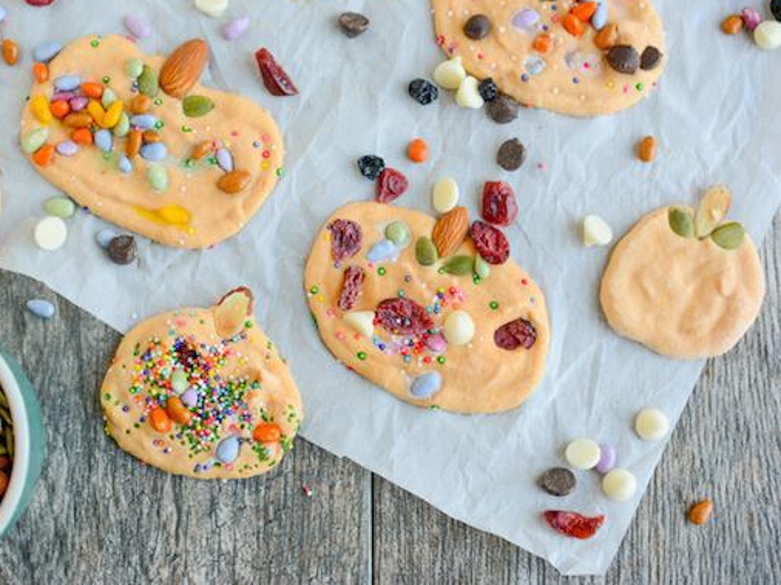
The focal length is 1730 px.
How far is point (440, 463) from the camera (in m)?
0.561
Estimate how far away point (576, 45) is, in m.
0.579
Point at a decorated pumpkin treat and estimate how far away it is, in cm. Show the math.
Position in the image: (150, 141)
Edge pixels: (36, 85), (267, 193)
Span in pixels = sqrt((267 - 36)**2 + (193 - 85)**2) = 255 px
True span ~ 8.4 cm
Distance = focal length * true span / span in pixels = 1730 * 8.4 / 255 = 57.0 cm
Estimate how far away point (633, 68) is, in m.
0.572
